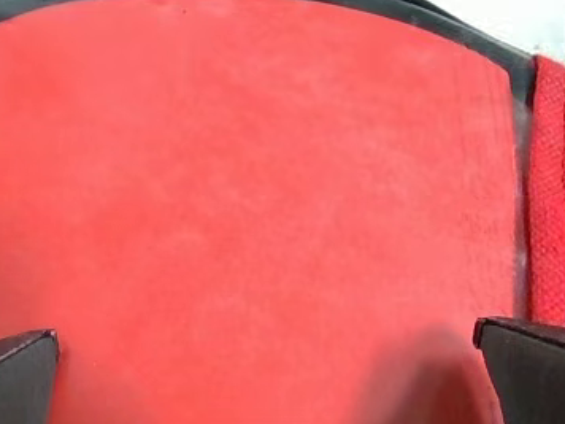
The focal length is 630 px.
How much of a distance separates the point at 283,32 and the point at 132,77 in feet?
0.13

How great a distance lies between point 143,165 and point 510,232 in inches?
2.91

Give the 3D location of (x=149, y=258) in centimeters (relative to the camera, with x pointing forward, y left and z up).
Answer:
(11.2, 2.4, -0.8)

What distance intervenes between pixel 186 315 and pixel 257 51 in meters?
0.07

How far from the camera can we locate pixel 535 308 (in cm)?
12.0

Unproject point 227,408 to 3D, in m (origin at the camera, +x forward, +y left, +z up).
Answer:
(0.100, 0.009, -0.032)

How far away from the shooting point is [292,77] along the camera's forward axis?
144mm

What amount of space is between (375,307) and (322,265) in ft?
0.04

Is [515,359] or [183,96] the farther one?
[183,96]

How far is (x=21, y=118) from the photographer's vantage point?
12.3 centimetres

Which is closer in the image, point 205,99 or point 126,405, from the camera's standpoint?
point 126,405

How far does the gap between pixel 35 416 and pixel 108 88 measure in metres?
0.07

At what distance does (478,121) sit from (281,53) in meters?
0.05

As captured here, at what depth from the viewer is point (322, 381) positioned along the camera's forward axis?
10.6 cm

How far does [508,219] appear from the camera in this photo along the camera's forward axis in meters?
0.13

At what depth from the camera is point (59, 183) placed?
4.58 inches

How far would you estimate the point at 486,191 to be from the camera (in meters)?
0.14

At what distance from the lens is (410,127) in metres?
0.14

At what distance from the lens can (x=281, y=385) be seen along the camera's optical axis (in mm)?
104

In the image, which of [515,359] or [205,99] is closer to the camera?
[515,359]

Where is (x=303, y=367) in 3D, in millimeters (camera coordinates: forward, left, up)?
(107, -4, -27)
